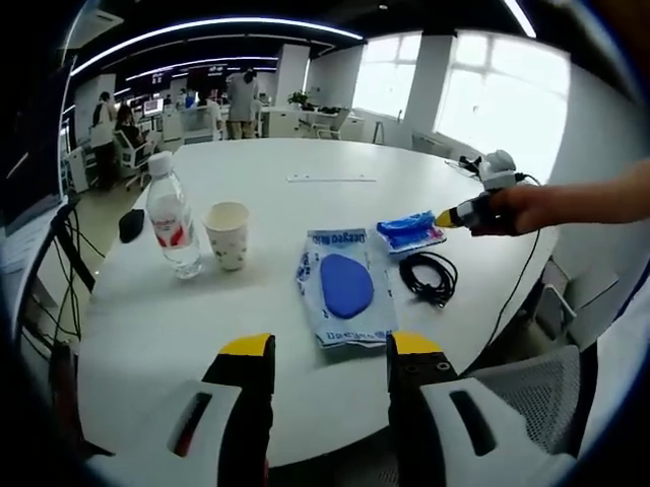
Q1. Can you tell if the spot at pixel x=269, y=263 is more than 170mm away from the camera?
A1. yep

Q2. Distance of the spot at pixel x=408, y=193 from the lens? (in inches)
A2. It's about 25.7in away.

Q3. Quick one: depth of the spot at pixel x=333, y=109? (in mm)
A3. Looks like 3129mm.

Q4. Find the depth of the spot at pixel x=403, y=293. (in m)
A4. Its depth is about 0.311m.

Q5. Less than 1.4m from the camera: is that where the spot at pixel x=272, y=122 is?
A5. nope

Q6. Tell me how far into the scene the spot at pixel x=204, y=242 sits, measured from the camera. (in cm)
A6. Roughly 32.5cm.

